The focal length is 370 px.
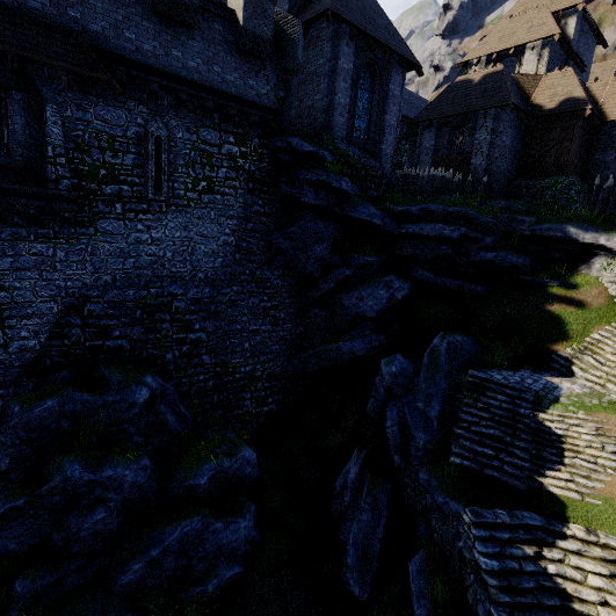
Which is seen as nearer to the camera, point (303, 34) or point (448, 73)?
point (303, 34)

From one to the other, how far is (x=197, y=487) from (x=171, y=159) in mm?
11495

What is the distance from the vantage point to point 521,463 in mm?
11672

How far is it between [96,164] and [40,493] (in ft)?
32.6

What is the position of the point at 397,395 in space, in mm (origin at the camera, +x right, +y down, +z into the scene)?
(3386, 3307, 14173)

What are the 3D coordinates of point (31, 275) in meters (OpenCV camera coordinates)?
(-8.67, -1.02, 11.51)

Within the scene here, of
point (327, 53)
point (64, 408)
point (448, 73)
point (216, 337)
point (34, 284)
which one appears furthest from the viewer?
point (448, 73)

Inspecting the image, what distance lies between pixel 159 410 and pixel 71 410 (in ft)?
9.26

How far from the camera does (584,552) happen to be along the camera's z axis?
9.41 metres

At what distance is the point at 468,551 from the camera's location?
977cm

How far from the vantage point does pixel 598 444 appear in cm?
1149

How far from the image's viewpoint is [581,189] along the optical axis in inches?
899

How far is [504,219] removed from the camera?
751 inches

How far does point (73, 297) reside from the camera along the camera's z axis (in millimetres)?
12384

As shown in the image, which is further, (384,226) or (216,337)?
(384,226)

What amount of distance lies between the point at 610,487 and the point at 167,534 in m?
12.6

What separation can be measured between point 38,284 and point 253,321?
802 centimetres

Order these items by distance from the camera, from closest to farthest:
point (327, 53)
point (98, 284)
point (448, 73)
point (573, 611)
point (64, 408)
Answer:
1. point (573, 611)
2. point (64, 408)
3. point (98, 284)
4. point (327, 53)
5. point (448, 73)

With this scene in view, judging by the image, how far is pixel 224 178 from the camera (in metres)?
15.0

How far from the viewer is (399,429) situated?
13788 mm

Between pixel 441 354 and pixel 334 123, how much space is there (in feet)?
38.5

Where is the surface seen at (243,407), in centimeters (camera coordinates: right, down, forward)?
(-293, 447, 1661)

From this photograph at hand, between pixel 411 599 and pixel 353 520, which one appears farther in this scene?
pixel 353 520
